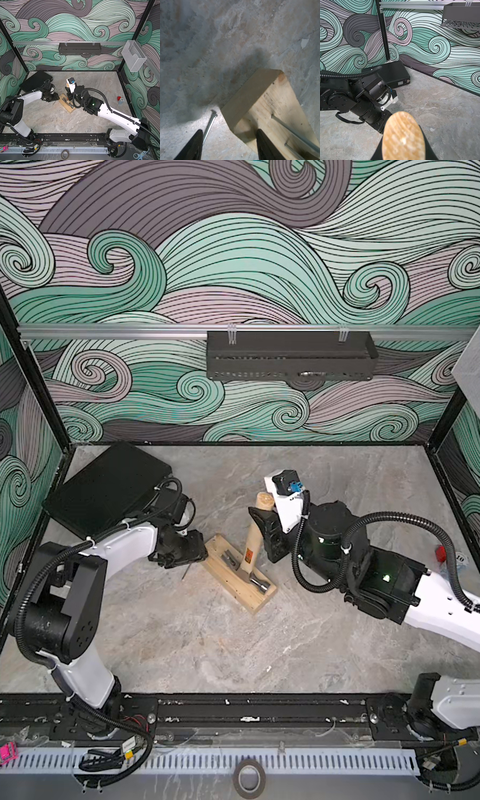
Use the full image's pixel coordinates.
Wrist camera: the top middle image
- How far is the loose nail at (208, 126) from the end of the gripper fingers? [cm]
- 3.6 cm
